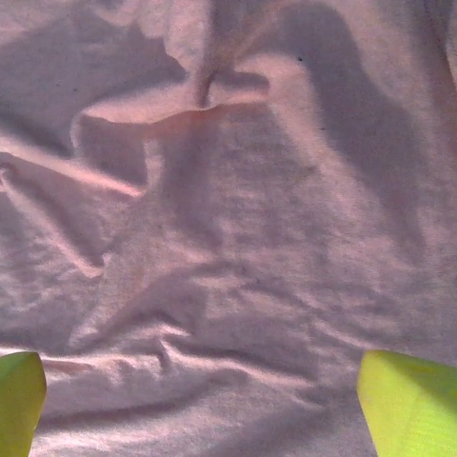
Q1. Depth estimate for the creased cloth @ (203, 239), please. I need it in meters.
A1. Around 0.226 m.

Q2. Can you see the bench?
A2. No.

